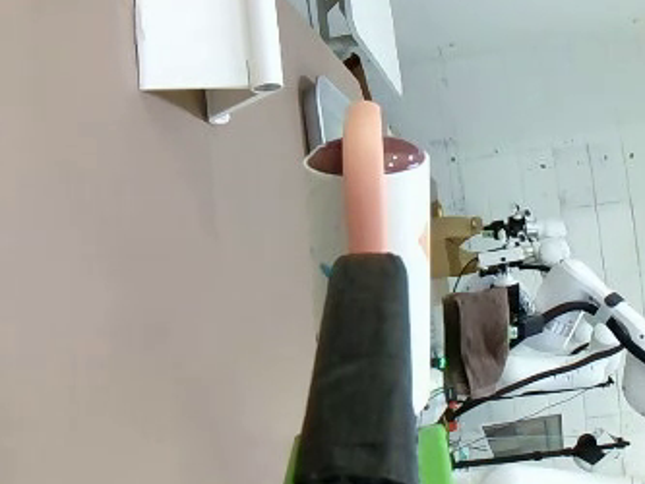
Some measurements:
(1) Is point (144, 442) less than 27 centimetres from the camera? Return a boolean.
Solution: False
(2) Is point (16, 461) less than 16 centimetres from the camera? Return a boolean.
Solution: False
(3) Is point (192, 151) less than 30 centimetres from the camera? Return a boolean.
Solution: False
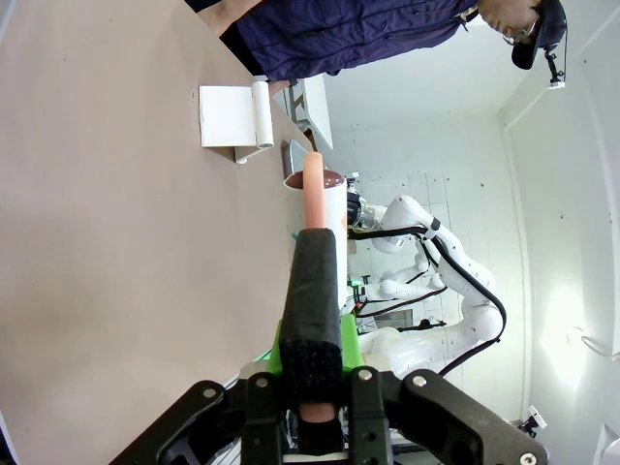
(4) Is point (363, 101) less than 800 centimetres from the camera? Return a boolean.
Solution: True
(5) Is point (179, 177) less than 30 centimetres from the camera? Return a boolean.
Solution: False
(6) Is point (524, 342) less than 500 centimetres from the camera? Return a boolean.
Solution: True
